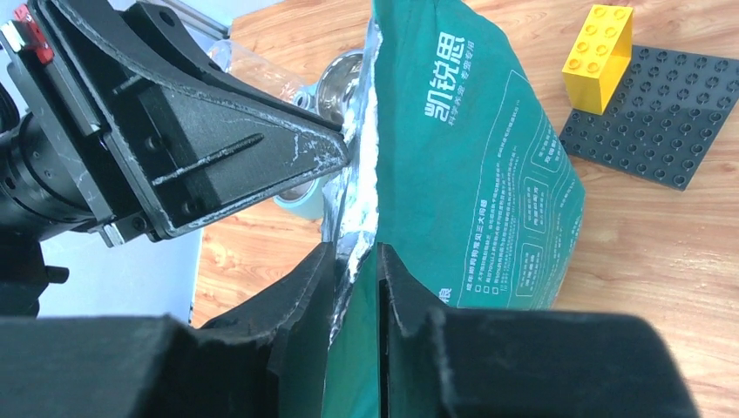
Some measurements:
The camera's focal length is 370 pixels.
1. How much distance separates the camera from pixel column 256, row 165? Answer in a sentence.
I'd say 15.4 cm.
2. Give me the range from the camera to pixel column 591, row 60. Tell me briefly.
32.9 cm or so.
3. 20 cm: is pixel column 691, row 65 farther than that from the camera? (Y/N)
Y
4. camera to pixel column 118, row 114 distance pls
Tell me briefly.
14.5 cm or so.
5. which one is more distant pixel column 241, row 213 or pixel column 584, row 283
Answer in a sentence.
I think pixel column 241, row 213.
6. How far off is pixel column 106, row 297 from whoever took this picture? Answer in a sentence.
The camera is 74.7 cm from pixel column 106, row 297.
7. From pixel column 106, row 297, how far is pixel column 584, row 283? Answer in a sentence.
My estimate is 84.1 cm.
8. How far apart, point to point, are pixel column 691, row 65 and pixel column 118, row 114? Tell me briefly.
approx 48.6 cm
